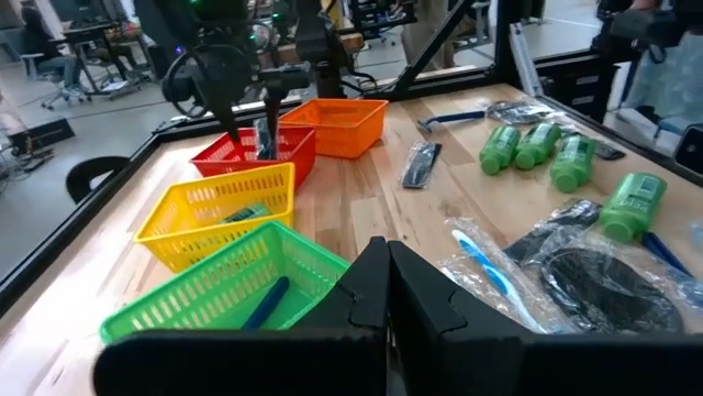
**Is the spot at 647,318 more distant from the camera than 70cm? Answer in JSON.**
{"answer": false}

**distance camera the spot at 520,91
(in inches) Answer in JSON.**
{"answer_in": 30.3}

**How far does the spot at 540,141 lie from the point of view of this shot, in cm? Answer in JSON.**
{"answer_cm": 49.2}

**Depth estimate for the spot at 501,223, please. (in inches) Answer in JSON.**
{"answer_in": 15.9}

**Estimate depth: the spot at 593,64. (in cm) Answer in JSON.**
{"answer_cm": 79.9}

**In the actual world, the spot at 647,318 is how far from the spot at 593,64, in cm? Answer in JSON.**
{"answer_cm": 73.5}

